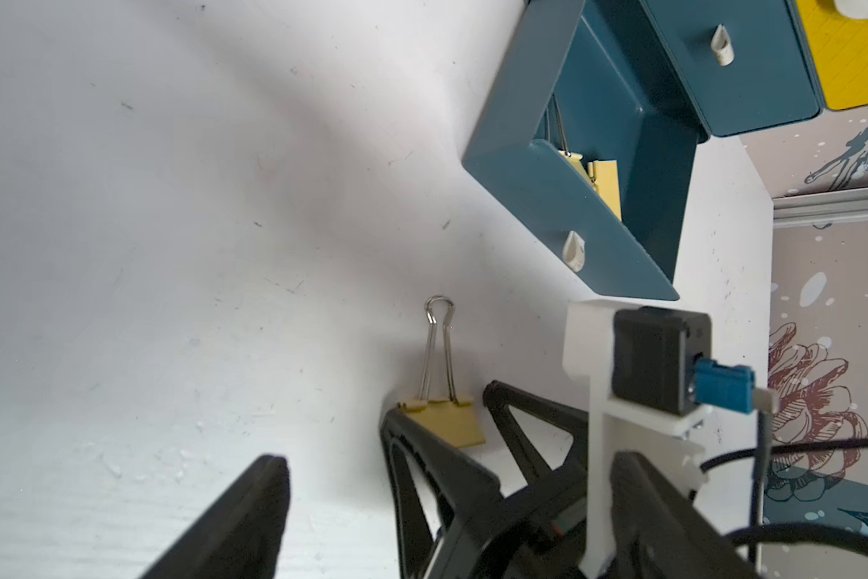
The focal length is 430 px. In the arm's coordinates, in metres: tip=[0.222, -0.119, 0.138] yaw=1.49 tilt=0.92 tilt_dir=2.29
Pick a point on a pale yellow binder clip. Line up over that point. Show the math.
Pale yellow binder clip: at (448, 417)
Going straight down, the gripper lands at: (257, 380)
Gap right in the image ≈ 0.102 m
Gap up in the image ≈ -0.031 m
Image right, in the arm's axes = (cos(yaw), sin(yaw)) = (cos(1.49), sin(1.49)) = (0.081, 0.997)
Image up, in the arm's axes = (-sin(yaw), cos(yaw)) = (-0.997, 0.081)
Move = gap right × image right + gap up × image up = 0.102 × (0.081, 0.997) + (-0.031) × (-0.997, 0.081) = (0.039, 0.099) m
New position = tip + move = (0.222, -0.119) + (0.039, 0.099) = (0.261, -0.020) m
Distance to move = √(0.039² + 0.099²) = 0.106 m
Lined up already (within 0.02 m)? 0.106 ≥ 0.02, so no
